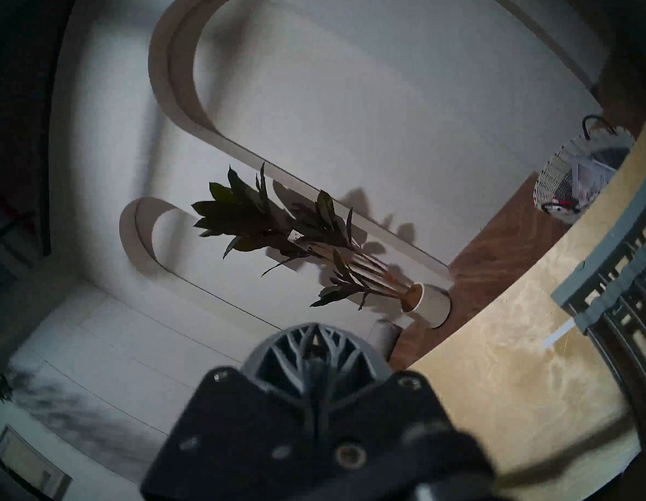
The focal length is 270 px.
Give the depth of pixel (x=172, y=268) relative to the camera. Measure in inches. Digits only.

84.9

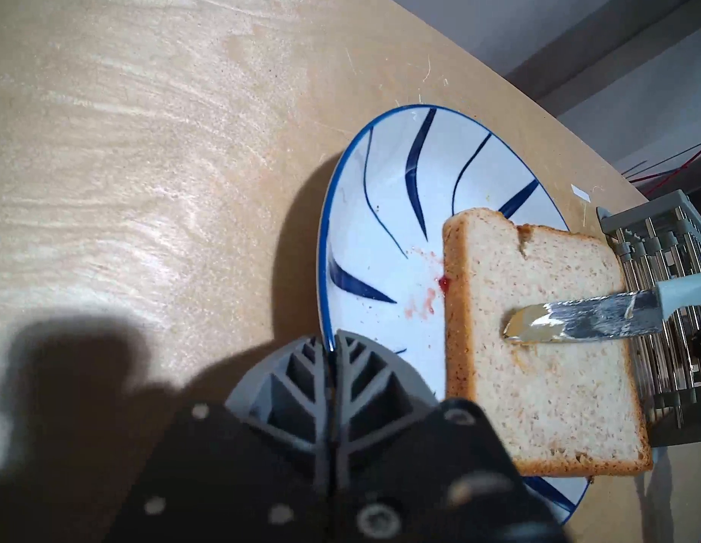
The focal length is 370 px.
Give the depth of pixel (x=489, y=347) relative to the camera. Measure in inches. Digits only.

6.9

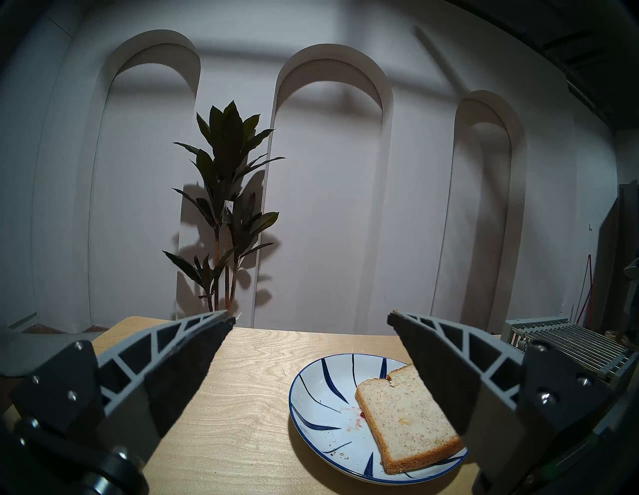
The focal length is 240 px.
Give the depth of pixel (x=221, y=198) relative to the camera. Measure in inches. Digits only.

49.5

